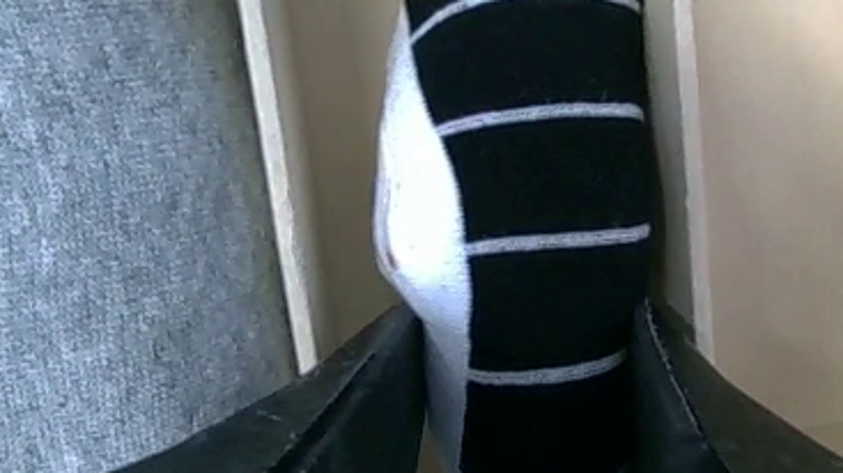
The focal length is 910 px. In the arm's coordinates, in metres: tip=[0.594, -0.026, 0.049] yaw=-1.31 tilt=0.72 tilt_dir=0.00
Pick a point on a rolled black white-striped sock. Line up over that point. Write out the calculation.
Rolled black white-striped sock: pixel (524, 120)
Going straight down, the gripper lands at: (524, 320)
Offset right in the image ~ -0.002 m
Offset up in the image ~ 0.035 m
Image right, in the arm's axes = (cos(yaw), sin(yaw)) = (cos(-1.31), sin(-1.31)) = (0.258, -0.966)
Image up, in the arm's axes = (-sin(yaw), cos(yaw)) = (0.966, 0.258)
Move = offset right * image right + offset up * image up = -0.002 * (0.258, -0.966) + 0.035 * (0.966, 0.258) = (0.033, 0.011) m
Goal = tip + move = (0.594, -0.026) + (0.033, 0.011) = (0.627, -0.015) m
Distance to move = sqrt(0.033**2 + 0.011**2) = 0.035 m
Already lined up (within 0.02 m)? 0.035 >= 0.02, so no
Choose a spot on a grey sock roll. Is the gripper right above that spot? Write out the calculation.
Grey sock roll: pixel (56, 168)
Going straight down, the gripper lands at: (524, 320)
Offset right in the image ~ -0.061 m
Offset up in the image ~ 0.031 m
Image right, in the arm's axes = (cos(yaw), sin(yaw)) = (cos(-1.31), sin(-1.31)) = (0.258, -0.966)
Image up, in the arm's axes = (-sin(yaw), cos(yaw)) = (0.966, 0.258)
Move = offset right * image right + offset up * image up = -0.061 * (0.258, -0.966) + 0.031 * (0.966, 0.258) = (0.014, 0.067) m
Goal = tip + move = (0.594, -0.026) + (0.014, 0.067) = (0.608, 0.041) m
Distance to move = sqrt(0.014**2 + 0.067**2) = 0.068 m
Lined up (within 0.02 m)? 0.068 >= 0.02, so no
